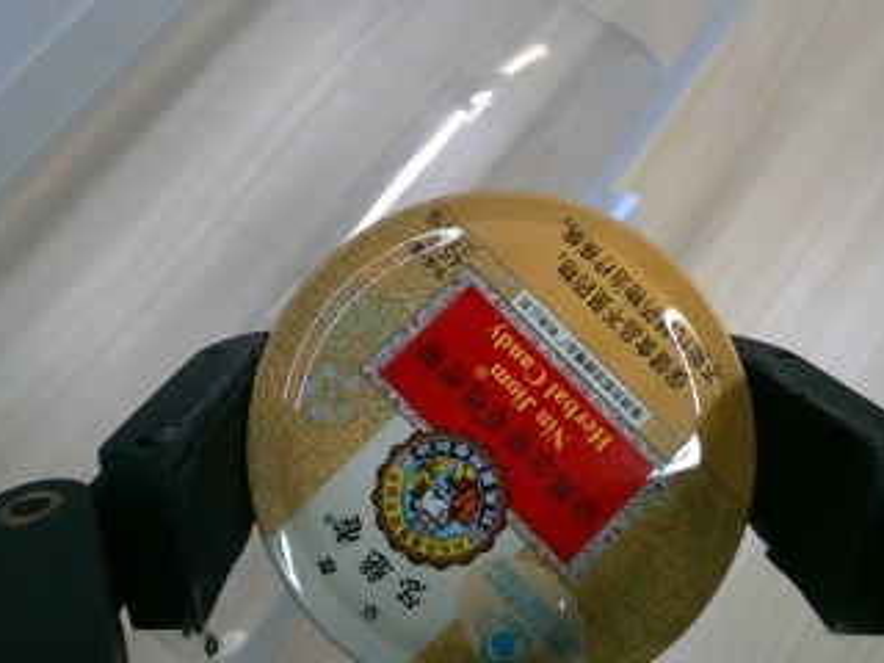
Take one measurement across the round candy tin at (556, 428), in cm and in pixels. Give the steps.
True size ≈ 6.7 cm
Endpoints: (250, 428), (750, 428)
Size in the image = 750 - 250 = 500 px
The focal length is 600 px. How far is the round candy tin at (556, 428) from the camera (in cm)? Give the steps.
Distance from the camera = focal length * true size / size in the image = 600 * 6.7 / 500 = 8.0 cm
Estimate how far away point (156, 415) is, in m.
0.072
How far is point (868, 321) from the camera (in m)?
0.235
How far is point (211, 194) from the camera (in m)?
0.247
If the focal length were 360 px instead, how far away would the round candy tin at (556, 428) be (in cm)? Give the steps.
Distance from the camera = focal length * true size / size in the image = 360 * 6.7 / 500 = 4.8 cm
